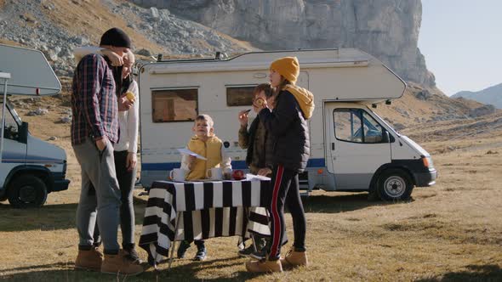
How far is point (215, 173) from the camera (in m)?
6.13
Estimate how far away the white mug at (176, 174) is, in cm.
612.9
